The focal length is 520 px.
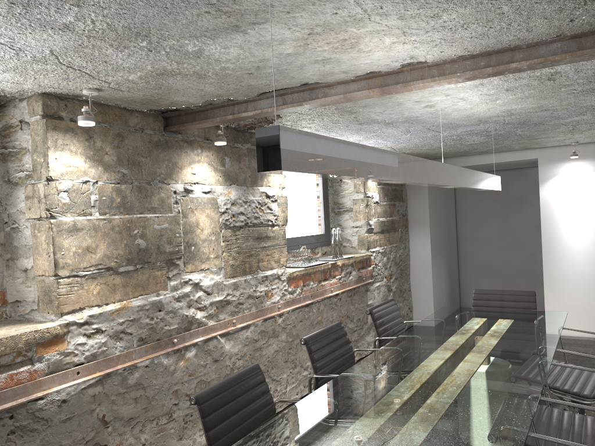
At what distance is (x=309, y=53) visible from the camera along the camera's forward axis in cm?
203

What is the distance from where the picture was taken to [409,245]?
22.1 feet

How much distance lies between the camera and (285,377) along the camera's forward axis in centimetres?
403

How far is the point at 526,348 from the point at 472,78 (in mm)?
1569

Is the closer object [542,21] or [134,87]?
[542,21]

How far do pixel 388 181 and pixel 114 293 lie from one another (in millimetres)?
1573

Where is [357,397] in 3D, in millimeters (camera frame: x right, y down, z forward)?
(262, 760, 2243)

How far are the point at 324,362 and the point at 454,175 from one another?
1.25 meters

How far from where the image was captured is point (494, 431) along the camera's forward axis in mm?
1837

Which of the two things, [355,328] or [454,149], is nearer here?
[355,328]

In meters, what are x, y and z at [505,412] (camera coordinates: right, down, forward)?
(0.81, 0.73, 2.00)

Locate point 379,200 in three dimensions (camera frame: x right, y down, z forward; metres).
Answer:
(0.93, -0.25, 5.85)

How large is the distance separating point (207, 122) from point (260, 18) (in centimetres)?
130

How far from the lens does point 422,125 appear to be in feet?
12.8

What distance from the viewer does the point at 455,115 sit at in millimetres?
3541

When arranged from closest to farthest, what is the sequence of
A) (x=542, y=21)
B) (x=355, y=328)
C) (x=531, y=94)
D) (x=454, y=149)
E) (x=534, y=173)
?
1. (x=542, y=21)
2. (x=531, y=94)
3. (x=355, y=328)
4. (x=454, y=149)
5. (x=534, y=173)

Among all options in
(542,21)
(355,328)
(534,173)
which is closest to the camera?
(542,21)

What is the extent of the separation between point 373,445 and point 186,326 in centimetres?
165

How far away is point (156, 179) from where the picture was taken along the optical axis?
9.74ft

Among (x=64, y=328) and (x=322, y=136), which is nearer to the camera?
(x=322, y=136)

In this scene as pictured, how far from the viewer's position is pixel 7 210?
8.37 feet

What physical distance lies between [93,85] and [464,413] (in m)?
2.11

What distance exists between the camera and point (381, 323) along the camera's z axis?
364 centimetres
